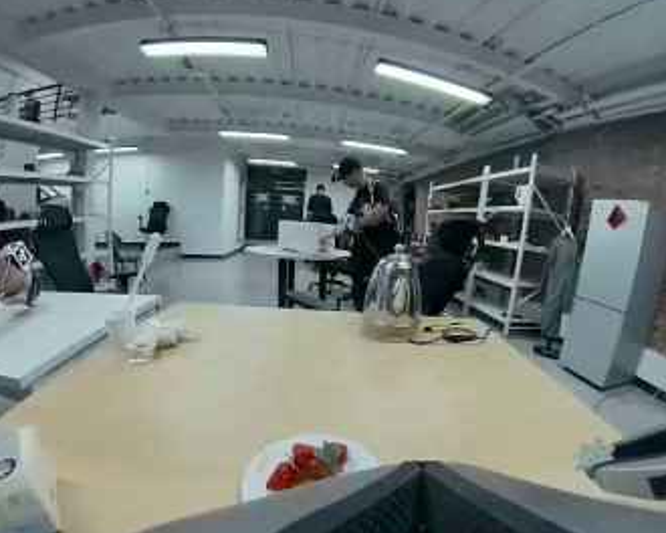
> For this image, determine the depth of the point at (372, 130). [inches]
204.5 inches
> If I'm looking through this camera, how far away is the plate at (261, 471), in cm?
29.7 centimeters
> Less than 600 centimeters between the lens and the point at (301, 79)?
yes
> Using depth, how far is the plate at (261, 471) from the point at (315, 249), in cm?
238.4 centimeters
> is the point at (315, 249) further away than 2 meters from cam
yes
